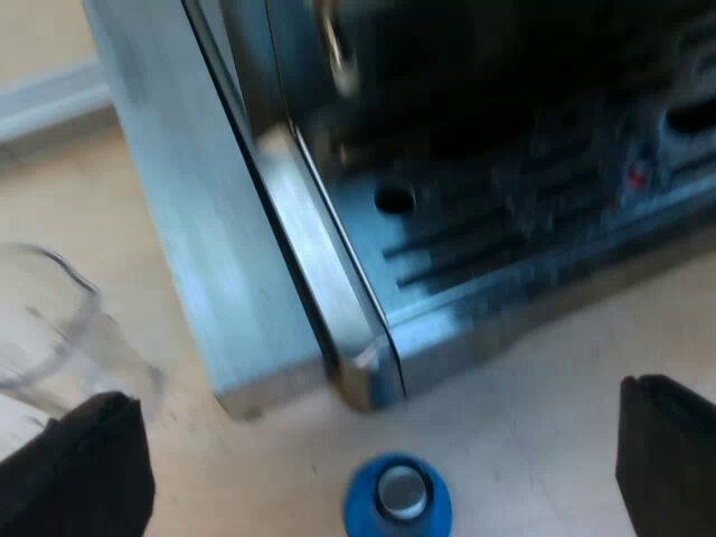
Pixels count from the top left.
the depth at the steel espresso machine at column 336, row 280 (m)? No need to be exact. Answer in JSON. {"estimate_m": 0.31}
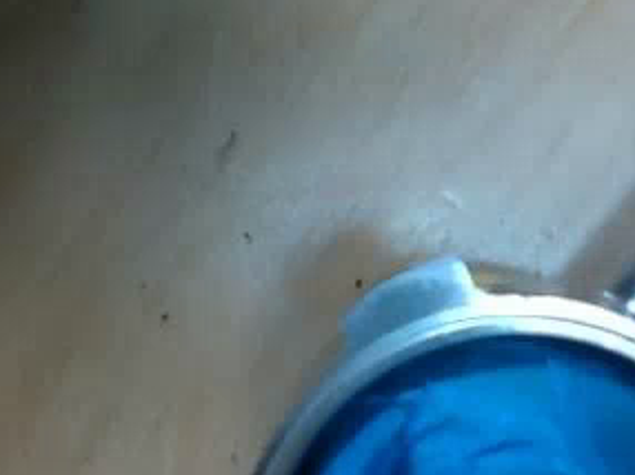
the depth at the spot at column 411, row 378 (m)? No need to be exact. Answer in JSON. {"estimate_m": 0.13}
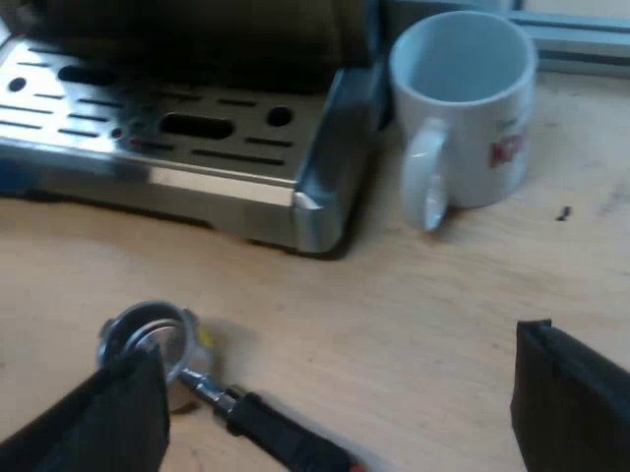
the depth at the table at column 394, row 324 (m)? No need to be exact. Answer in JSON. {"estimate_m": 0.37}
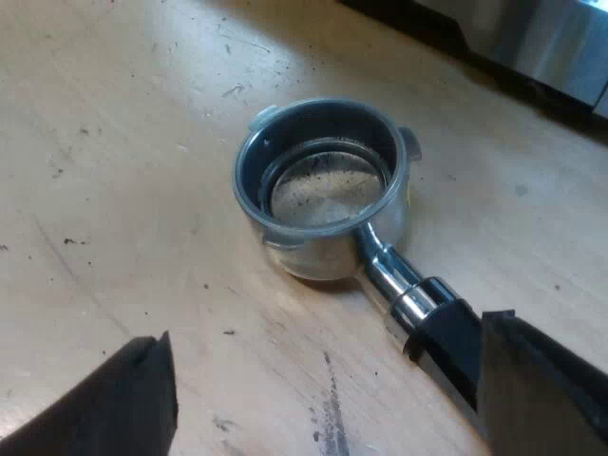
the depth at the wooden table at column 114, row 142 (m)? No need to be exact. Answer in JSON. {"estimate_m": 0.26}
